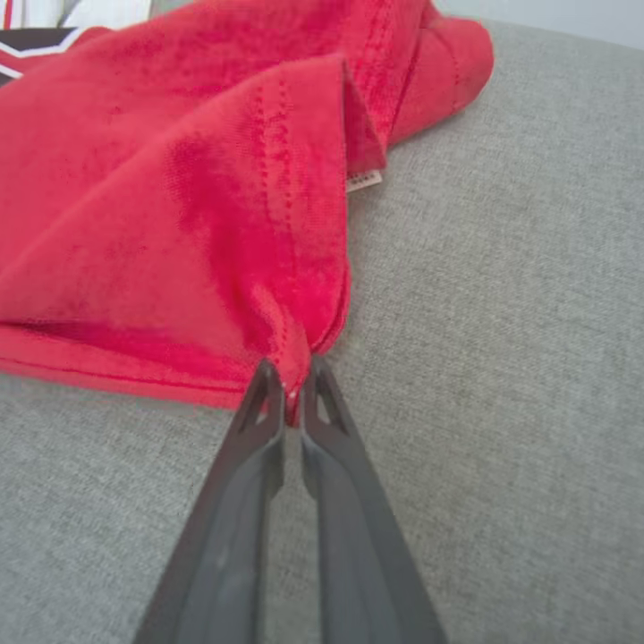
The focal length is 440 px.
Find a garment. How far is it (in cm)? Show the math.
Pixel: (39, 199)
Edges: (113, 30), (113, 389)
Apparent size = 389 - 30 = 359 px
Physical size ≈ 10.6 cm
Distance = focal length * physical size / apparent size = 440 * 10.6 / 359 = 13.0 cm
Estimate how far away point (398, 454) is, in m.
0.109
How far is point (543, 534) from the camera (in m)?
0.100
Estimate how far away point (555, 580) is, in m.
0.095
